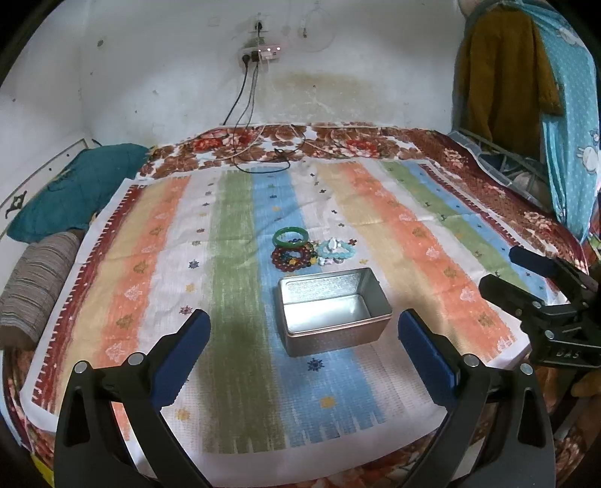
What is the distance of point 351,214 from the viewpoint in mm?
563

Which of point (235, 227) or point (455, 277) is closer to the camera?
point (455, 277)

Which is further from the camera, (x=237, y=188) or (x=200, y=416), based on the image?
(x=237, y=188)

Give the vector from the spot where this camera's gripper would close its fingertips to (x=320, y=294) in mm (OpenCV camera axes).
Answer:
(25, 39, 227)

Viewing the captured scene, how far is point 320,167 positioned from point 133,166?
768 millimetres

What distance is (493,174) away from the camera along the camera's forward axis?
0.89m

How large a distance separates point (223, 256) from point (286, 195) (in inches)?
10.66

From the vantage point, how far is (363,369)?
0.28m

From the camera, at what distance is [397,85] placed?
3.042 ft

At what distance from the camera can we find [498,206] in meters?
0.69

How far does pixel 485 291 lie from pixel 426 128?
1364mm

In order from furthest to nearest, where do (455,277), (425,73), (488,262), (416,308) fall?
1. (425,73)
2. (488,262)
3. (455,277)
4. (416,308)

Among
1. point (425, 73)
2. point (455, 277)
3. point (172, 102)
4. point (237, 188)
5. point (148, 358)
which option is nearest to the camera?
point (148, 358)

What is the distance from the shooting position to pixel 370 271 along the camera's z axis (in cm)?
33.9

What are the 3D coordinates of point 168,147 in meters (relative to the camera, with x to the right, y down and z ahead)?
(-0.633, -0.468, 0.866)

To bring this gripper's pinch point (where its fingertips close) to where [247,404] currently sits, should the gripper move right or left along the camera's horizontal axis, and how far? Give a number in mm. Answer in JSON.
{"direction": "left", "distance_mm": 71}

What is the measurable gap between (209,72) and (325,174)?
73.0 centimetres

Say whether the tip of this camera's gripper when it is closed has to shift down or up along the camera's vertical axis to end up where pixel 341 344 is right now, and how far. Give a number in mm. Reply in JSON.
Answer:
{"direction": "down", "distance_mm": 98}

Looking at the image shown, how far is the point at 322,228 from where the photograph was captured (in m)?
0.52

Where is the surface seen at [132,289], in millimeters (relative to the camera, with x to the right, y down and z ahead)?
(-337, 82, 355)

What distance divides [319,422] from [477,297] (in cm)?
38.1

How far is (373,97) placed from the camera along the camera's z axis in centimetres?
96.6

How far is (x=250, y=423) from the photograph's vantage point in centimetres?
21.2

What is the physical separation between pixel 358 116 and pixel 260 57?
576 millimetres

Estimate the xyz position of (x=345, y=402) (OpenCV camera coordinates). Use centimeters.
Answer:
(5.1, 19.3, 23.8)

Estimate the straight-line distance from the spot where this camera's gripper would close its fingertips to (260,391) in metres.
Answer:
0.20

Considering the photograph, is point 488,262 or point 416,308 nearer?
point 416,308
